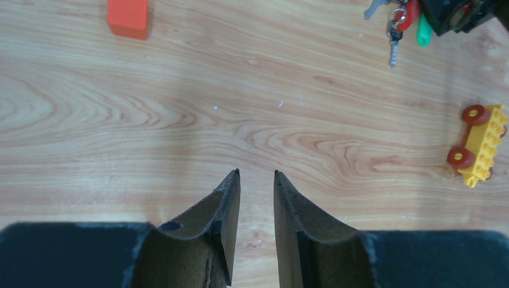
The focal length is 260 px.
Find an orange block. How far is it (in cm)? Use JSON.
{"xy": [128, 17], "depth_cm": 17.6}
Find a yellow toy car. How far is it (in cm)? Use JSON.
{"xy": [481, 144], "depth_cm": 33.6}
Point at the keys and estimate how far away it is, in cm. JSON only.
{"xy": [401, 26], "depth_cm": 30.0}
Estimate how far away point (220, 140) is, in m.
0.23
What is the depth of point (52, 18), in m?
0.18
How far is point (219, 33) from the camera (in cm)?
22.5
